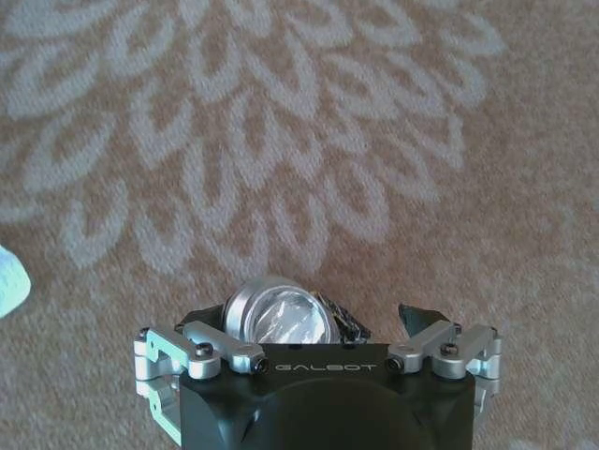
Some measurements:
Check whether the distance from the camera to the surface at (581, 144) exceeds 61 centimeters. No
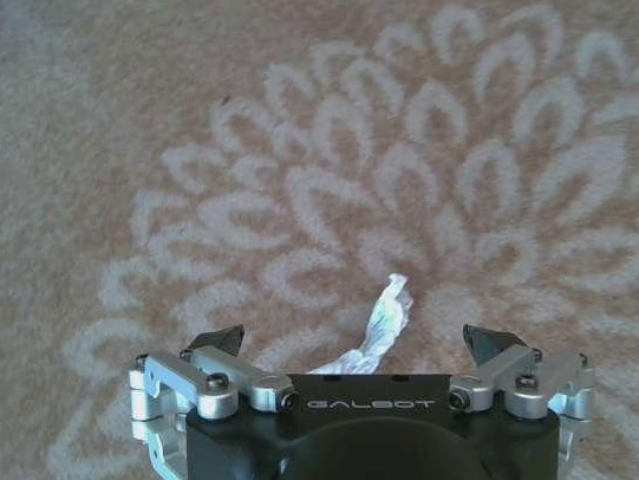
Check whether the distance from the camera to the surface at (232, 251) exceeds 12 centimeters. Yes
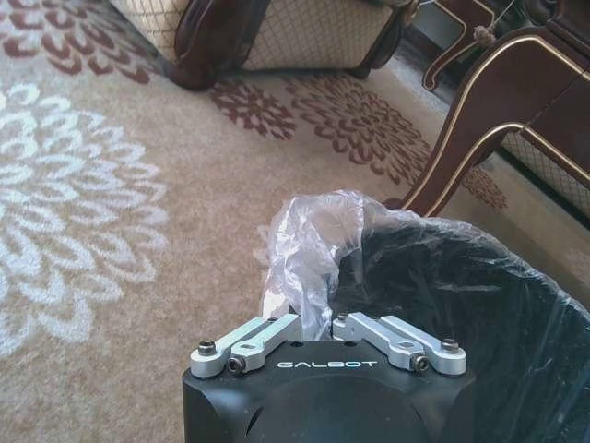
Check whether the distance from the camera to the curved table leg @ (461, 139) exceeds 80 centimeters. No
